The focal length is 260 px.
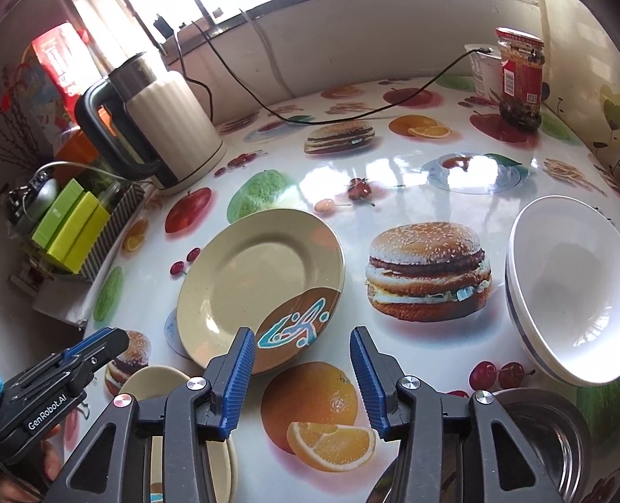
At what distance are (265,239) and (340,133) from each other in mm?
193

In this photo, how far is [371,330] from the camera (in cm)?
16.0

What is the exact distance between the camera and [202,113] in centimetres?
35.5

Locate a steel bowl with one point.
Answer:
(548,439)

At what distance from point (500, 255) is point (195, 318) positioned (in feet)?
0.82

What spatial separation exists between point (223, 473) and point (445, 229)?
0.24 m

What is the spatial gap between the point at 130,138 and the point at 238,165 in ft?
0.58

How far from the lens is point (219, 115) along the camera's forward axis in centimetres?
50.8

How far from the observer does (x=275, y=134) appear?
38.3 cm

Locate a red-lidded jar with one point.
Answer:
(520, 79)

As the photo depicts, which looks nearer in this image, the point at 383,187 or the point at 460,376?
the point at 460,376

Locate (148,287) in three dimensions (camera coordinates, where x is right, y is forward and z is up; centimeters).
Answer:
(-19.5, 26.5, -4.2)

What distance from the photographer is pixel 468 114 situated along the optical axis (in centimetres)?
27.1

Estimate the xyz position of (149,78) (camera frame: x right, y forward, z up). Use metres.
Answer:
(-0.226, 0.254, 0.255)

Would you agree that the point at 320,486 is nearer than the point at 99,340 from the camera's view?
Yes

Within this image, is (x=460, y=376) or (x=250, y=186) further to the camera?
(x=250, y=186)

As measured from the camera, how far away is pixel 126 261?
1.043 ft

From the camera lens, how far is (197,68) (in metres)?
0.41

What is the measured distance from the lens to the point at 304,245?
8.03 inches
